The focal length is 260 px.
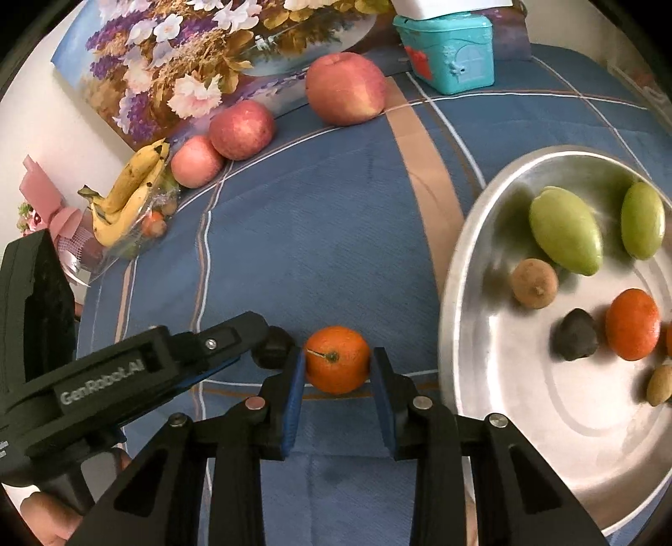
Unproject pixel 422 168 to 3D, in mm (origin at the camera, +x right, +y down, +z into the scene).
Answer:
(58, -80, 150)

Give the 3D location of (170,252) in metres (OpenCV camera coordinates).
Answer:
(-0.194, -0.043, 0.258)

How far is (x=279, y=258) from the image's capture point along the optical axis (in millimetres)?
181

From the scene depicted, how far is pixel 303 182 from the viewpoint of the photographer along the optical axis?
19.5cm

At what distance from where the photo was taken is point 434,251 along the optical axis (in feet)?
0.444

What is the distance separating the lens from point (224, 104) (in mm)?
240

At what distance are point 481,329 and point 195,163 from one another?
0.316 m

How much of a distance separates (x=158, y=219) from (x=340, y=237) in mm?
265

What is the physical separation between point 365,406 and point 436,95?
26.1 centimetres

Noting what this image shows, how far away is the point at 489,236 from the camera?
0.107m

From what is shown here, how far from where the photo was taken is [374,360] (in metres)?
0.108

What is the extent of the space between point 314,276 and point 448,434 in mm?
124

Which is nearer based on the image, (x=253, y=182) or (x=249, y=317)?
(x=249, y=317)

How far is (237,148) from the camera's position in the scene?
9.01 inches

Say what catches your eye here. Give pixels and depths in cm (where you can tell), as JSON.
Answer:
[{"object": "flower painting", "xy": [202, 54]}, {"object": "metal tray", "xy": [471, 261], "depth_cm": 10.2}, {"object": "teal box", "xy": [447, 52]}, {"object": "orange", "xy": [337, 359], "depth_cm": 11.6}]

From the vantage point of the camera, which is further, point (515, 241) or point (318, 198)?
point (318, 198)

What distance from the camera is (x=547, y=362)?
3.76 inches
